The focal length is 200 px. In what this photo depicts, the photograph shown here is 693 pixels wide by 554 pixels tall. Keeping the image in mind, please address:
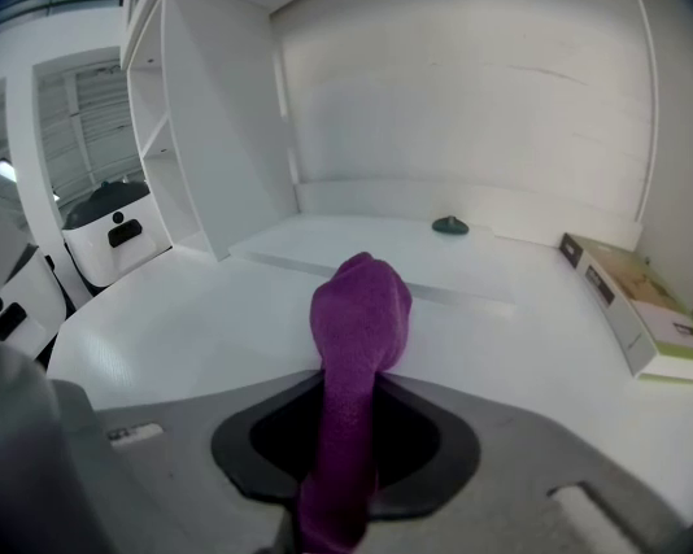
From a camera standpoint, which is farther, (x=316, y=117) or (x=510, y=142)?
(x=316, y=117)

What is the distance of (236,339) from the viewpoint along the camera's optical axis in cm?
16.0

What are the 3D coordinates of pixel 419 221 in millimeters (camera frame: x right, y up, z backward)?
(125, 96, -316)

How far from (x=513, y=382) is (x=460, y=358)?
0.04 meters

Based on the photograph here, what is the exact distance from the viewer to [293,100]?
324 millimetres

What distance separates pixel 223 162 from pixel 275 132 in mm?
137

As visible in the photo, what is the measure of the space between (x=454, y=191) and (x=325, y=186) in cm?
25.1

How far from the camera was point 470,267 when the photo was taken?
7.36 inches

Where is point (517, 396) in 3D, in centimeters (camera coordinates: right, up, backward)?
(10.6, -7.6, -8.8)

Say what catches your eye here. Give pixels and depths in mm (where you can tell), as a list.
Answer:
- cloth (358,317): 103 mm
- book (641,304)

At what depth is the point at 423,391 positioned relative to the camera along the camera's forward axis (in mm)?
77

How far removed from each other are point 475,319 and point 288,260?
0.713ft

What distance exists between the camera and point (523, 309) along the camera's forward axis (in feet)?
0.46

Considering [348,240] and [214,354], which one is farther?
[348,240]

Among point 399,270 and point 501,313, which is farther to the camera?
point 399,270

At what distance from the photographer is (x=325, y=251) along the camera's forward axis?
0.26 m

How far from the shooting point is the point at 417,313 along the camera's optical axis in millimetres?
161

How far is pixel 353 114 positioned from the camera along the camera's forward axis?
29.5cm
